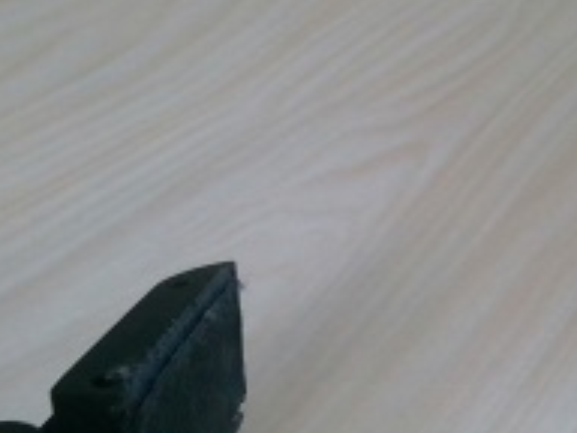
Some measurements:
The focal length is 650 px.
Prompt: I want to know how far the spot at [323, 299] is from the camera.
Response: The spot at [323, 299] sits about 25.6 cm away.

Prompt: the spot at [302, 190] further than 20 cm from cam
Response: yes

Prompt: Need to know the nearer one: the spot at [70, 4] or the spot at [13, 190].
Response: That's the spot at [13, 190].

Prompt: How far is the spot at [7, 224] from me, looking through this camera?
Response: 25.1 cm, roughly.

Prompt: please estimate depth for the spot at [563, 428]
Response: Depth: 24.2 cm.

